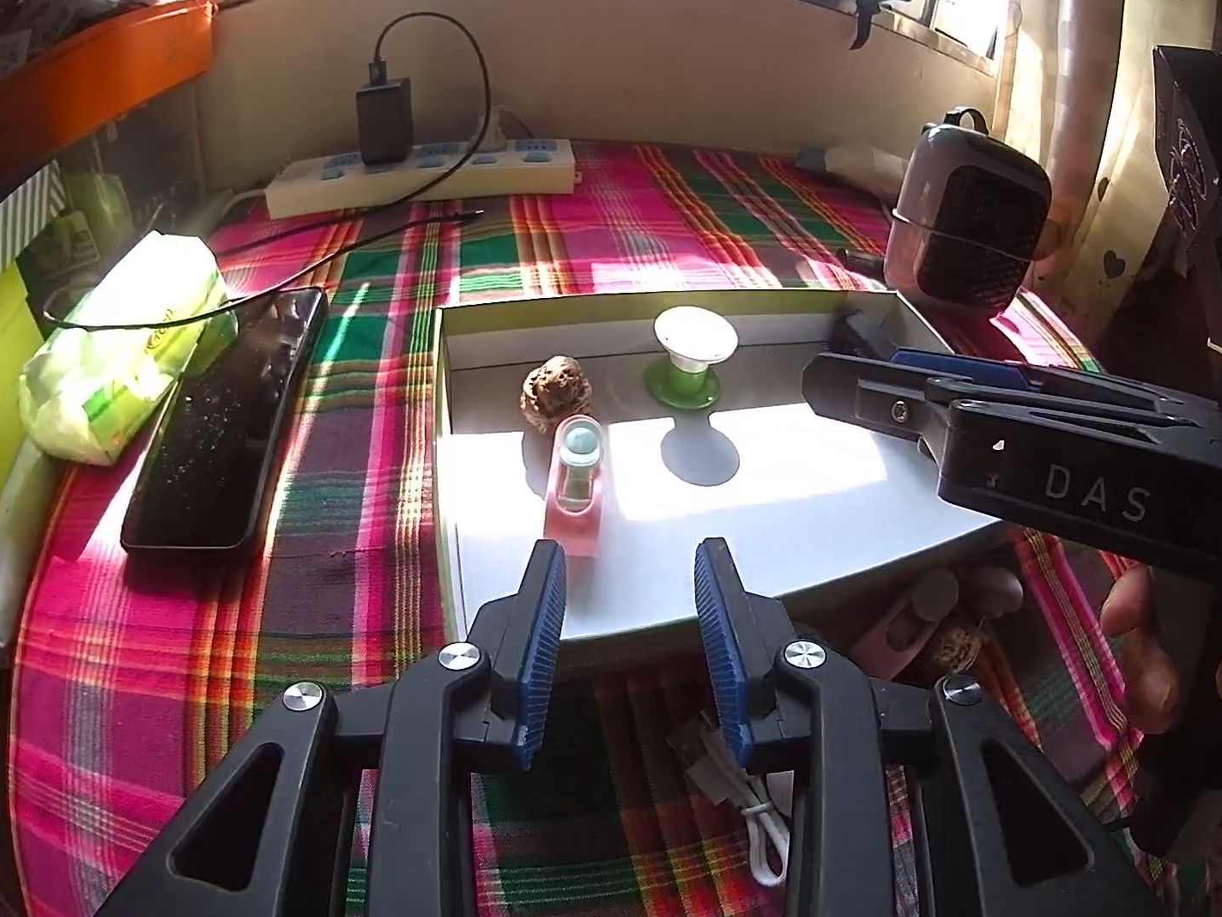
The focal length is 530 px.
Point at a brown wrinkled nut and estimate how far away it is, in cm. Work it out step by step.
Position in the image: (547, 385)
Edge pixels: (523, 411), (583, 375)
Apparent size = sqrt((583 - 523)**2 + (411 - 375)**2) = 70 px
True size ~ 2.6 cm
Depth = focal length * true size / apparent size = 530 * 2.6 / 70 = 19.7 cm
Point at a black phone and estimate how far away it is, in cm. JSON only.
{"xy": [226, 421], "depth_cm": 18.1}
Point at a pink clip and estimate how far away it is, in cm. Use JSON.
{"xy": [575, 483], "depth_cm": 17.3}
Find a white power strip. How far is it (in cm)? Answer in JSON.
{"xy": [424, 176], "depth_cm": 34.8}
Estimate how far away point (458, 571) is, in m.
0.160
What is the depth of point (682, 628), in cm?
12.8
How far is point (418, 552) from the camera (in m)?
0.168
